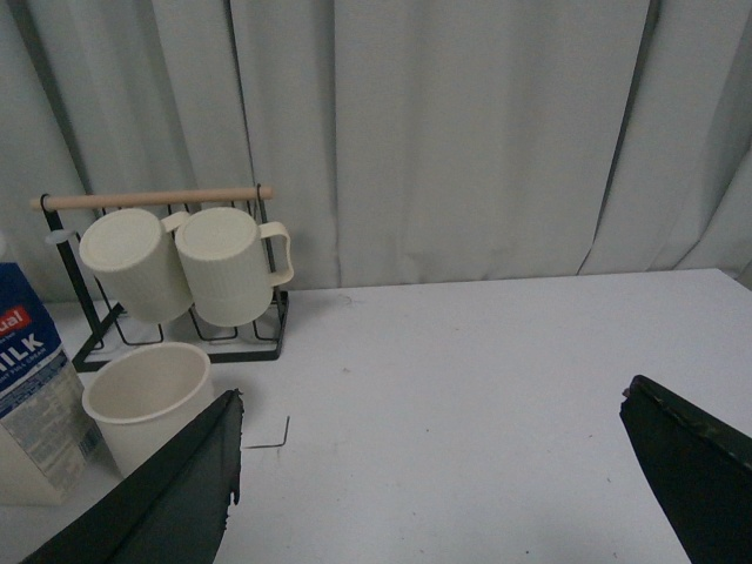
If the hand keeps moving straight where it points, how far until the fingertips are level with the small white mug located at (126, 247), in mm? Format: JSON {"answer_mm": 309}
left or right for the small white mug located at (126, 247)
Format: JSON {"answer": "left"}
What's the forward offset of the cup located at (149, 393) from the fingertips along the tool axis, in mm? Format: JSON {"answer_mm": 236}
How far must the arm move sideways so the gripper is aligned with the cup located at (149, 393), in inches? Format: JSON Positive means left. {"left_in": 8.3}
